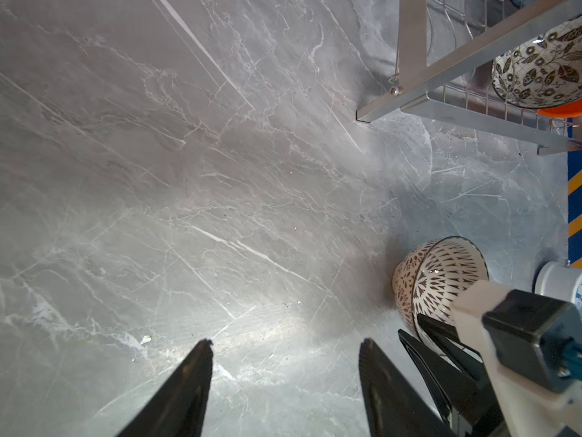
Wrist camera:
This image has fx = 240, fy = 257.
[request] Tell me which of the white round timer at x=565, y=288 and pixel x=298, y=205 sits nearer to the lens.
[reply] Pixel x=298, y=205
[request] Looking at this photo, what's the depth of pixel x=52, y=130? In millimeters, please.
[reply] 169 millimeters
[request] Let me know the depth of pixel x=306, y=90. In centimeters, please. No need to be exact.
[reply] 25 centimeters
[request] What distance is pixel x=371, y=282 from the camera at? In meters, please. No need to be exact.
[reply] 0.28 meters
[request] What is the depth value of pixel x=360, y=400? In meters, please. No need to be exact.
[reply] 0.28 meters
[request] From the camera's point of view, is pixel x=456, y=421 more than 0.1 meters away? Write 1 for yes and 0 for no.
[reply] 1
